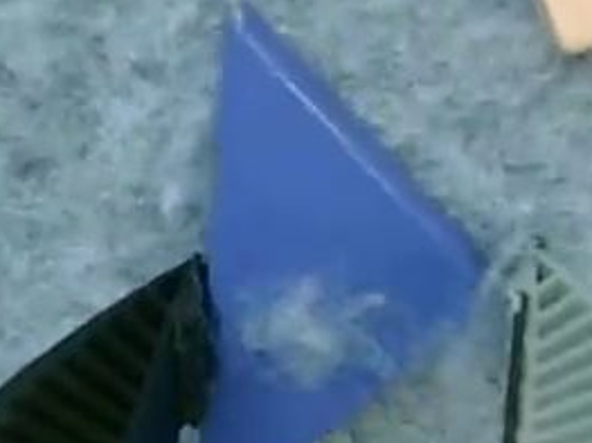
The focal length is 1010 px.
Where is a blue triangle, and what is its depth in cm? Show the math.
Pixel: (309, 255)
Edges: (205, 255), (481, 265)
Apparent span = sqrt((481 - 205)^2 + (265 - 255)^2) = 276 px
Real span: about 3.1 cm
Distance from the camera = focal length * real span / apparent span = 1010 * 3.1 / 276 = 11.3 cm
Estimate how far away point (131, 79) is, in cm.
11.1
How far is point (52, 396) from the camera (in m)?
0.10
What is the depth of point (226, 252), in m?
0.11
